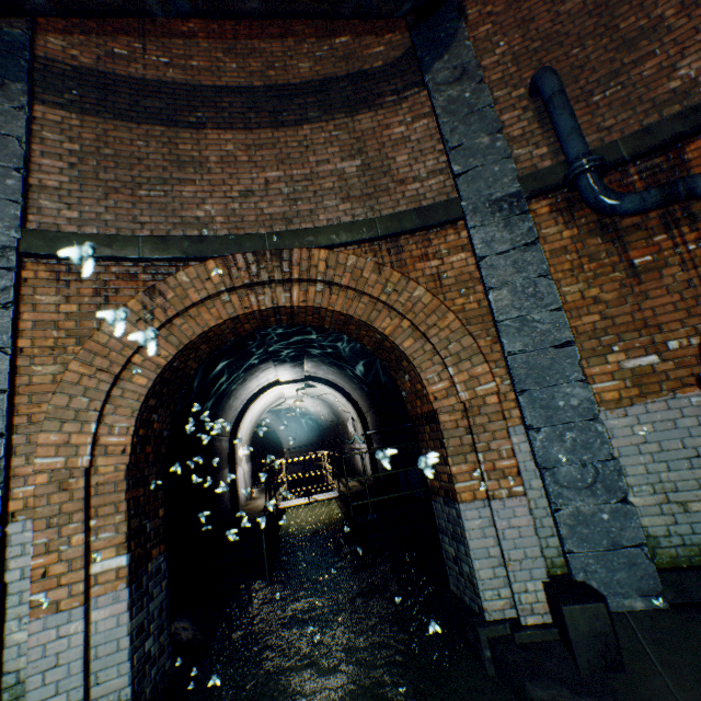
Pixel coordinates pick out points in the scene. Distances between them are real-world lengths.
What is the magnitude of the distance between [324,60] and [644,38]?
3970 millimetres

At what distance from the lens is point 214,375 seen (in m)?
7.27

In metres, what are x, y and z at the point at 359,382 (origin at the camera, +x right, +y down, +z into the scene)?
(0.26, 0.89, 9.66)

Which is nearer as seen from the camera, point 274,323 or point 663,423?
point 663,423

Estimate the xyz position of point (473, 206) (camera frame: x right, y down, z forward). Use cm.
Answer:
(146, -170, 415)

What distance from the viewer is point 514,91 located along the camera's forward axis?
448 centimetres

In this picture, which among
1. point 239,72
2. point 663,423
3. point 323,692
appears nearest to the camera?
point 663,423

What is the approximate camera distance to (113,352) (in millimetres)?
3516

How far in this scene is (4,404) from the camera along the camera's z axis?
302 centimetres

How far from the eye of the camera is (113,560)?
3.19 m

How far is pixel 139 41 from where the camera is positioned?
4844 mm

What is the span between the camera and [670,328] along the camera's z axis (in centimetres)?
347

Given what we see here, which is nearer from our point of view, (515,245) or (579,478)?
(579,478)

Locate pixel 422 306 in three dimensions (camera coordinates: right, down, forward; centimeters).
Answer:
(83, -51, 405)

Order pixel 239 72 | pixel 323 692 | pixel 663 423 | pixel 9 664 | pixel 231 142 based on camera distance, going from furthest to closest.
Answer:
pixel 239 72, pixel 231 142, pixel 323 692, pixel 663 423, pixel 9 664

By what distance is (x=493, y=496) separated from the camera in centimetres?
355

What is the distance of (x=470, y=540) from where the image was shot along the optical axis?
3.63m

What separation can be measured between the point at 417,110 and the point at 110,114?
3967mm

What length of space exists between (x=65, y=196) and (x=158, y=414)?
2.64 meters

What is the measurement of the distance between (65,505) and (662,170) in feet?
21.8

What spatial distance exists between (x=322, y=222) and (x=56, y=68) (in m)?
3.71

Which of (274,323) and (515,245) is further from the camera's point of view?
(274,323)

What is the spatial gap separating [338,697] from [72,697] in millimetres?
2398
